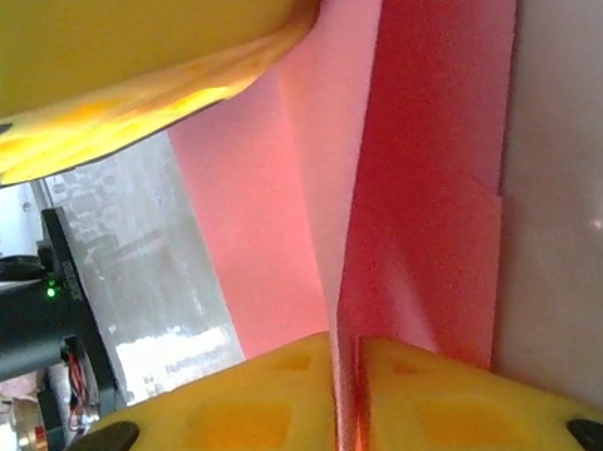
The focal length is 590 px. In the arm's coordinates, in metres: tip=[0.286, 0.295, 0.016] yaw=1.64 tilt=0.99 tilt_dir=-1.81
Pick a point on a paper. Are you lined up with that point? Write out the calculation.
Paper: at (438, 75)
Spot straight below the gripper: (370, 360)
Offset right in the picture ≈ 0.010 m
Offset up in the picture ≈ 0.046 m
Picture right, in the arm's axes = (cos(yaw), sin(yaw)) = (cos(1.64), sin(1.64)) = (-0.069, 0.998)
Picture up, in the arm's axes = (-sin(yaw), cos(yaw)) = (-0.998, -0.069)
Move = offset right * picture right + offset up * picture up = 0.010 * (-0.069, 0.998) + 0.046 * (-0.998, -0.069) = (-0.047, 0.007) m
New position = tip + move = (0.286, 0.295) + (-0.047, 0.007) = (0.239, 0.302) m
Length of the move = sqrt((-0.047)^2 + 0.007^2) = 0.048 m
Lined up (within 0.02 m)? 0.048 >= 0.02, so no
